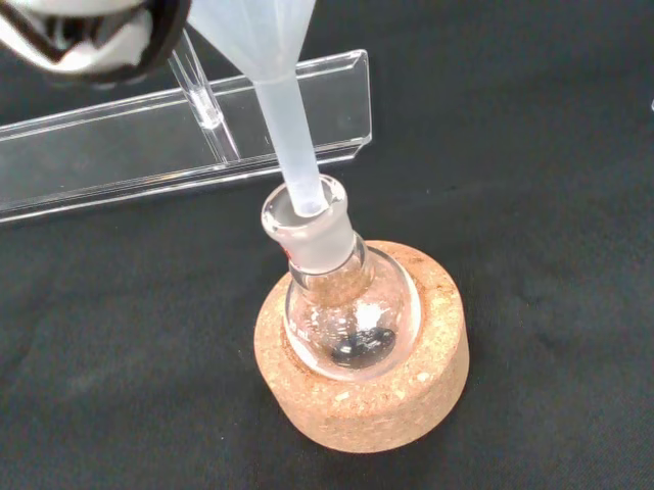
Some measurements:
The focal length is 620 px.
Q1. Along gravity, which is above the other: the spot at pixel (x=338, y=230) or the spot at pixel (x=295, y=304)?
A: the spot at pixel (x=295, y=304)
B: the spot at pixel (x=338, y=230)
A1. B

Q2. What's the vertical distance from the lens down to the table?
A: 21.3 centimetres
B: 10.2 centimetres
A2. A

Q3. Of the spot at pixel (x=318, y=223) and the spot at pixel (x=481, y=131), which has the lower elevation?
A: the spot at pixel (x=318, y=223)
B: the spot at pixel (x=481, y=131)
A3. B

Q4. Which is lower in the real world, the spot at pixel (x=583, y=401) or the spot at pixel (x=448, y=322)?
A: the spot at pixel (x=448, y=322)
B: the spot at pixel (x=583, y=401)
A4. B

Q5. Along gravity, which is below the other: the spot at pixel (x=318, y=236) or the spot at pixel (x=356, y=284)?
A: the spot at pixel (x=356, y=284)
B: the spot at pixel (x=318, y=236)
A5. A

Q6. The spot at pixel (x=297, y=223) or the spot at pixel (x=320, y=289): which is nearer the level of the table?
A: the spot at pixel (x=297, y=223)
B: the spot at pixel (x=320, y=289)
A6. B

